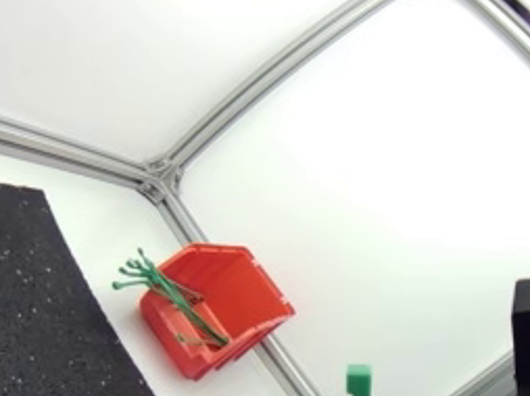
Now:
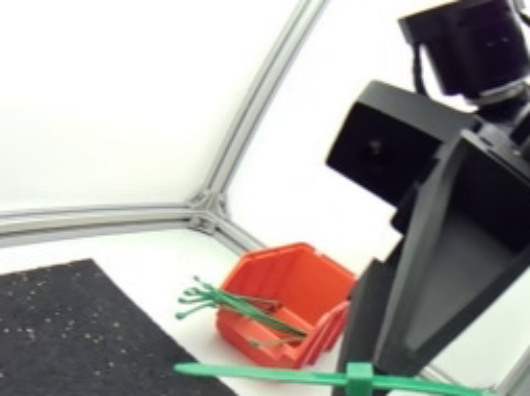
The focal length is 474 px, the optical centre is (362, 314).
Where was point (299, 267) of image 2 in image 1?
[232, 270]
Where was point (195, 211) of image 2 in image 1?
[149, 176]
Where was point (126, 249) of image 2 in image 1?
[75, 191]
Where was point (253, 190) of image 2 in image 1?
[215, 181]
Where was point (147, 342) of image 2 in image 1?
[72, 298]
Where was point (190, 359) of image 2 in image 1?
[109, 329]
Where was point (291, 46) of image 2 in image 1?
[303, 55]
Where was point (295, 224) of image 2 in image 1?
[240, 225]
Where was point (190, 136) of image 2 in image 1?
[175, 103]
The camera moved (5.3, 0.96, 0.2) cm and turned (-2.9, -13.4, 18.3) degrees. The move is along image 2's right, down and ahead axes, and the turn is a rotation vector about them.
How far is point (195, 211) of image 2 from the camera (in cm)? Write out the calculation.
In image 1: (149, 176)
Lens distortion: too large to triangulate
Depth ≈ 90.9 cm
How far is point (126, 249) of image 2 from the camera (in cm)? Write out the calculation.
In image 1: (75, 191)
Lens distortion: too large to triangulate
Depth ≈ 71.4 cm
